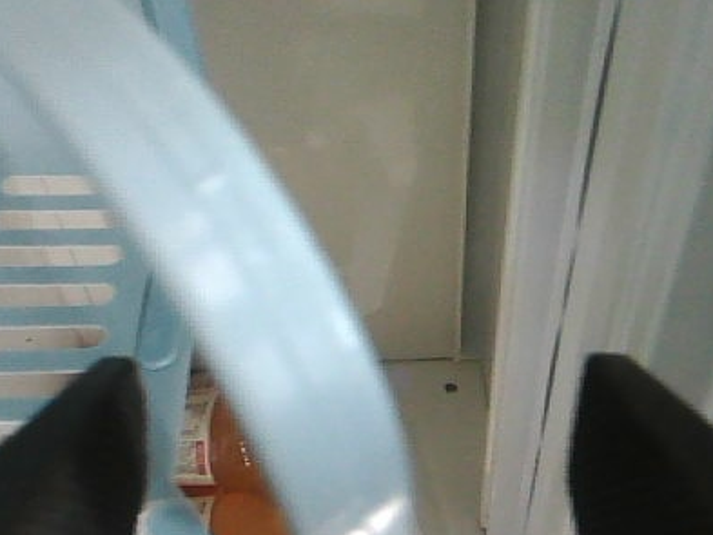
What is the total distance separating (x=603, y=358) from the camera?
4.71 inches

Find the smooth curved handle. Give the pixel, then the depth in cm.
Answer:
(225, 269), 8.3 cm

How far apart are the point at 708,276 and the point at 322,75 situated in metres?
0.388

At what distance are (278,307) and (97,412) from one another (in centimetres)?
2.8

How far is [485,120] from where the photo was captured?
0.498m

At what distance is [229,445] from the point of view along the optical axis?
0.583m

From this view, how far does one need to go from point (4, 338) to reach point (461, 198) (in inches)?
13.41

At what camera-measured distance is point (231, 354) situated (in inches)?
3.30

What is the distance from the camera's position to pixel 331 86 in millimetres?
514

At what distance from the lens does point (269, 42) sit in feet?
1.620

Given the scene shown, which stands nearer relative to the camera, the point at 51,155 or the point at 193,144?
the point at 193,144

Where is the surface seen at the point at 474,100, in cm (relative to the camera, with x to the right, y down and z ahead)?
(6.8, -9.6, 50.9)

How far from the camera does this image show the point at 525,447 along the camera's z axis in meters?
0.414

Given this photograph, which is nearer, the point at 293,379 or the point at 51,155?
the point at 293,379

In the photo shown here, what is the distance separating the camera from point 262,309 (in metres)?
0.084

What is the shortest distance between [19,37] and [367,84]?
439 millimetres

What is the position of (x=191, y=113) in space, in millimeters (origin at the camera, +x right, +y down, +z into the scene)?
(-16, -14, 83)

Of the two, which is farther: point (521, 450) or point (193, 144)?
point (521, 450)
